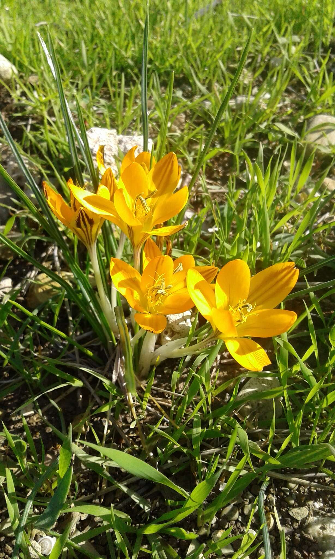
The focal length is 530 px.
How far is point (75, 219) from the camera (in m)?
0.272
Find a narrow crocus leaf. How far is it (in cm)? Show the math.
Location: (136, 467)
Endpoints: (81, 441), (187, 493)
Apparent span = √((187 − 81)² + (493 − 441)²) = 118 px
Real span ≈ 5.6 cm
Depth = focal length × real span ÷ apparent span = 530 × 5.6 ÷ 118 = 25.2 cm
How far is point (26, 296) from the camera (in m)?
0.391
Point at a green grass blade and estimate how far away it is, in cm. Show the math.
Location: (221, 112)
Endpoints: (189, 190), (252, 29)
Apparent span = √((252 − 189)² + (190 − 29)²) = 173 px
Real span ≈ 8.9 cm
Depth = focal length × real span ÷ apparent span = 530 × 8.9 ÷ 173 = 27.3 cm
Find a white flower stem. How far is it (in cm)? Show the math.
Location: (102, 291)
Endpoints: (91, 246), (114, 332)
Apparent span = √((114 − 91)² + (332 − 246)²) = 89 px
Real span ≈ 5.2 cm
Depth = focal length × real span ÷ apparent span = 530 × 5.2 ÷ 89 = 31.0 cm
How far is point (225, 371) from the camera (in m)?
0.344
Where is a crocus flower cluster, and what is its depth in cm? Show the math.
Location: (168, 275)
Endpoints: (43, 183), (269, 360)
Apparent span = √((269 − 43)² + (360 − 183)²) = 287 px
Real span ≈ 14.3 cm
Depth = focal length × real span ÷ apparent span = 530 × 14.3 ÷ 287 = 26.4 cm
